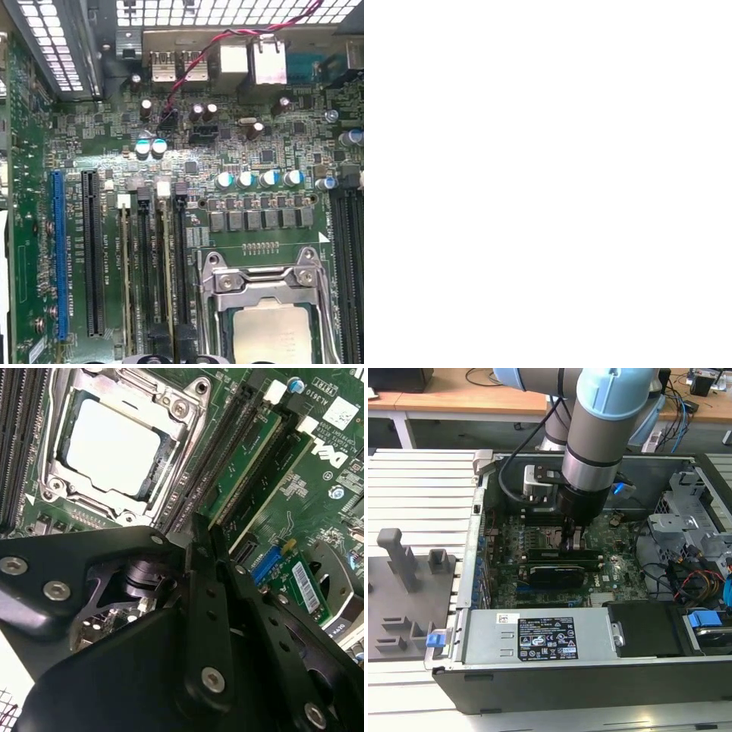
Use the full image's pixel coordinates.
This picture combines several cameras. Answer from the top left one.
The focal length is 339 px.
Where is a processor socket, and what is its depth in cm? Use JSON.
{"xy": [268, 327], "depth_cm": 18.5}
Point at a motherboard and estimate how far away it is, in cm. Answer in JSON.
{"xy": [262, 128], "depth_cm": 18.9}
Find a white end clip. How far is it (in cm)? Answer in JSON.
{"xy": [163, 188], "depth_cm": 17.6}
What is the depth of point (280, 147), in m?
0.200
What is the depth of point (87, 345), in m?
0.187
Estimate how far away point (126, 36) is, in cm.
16.6
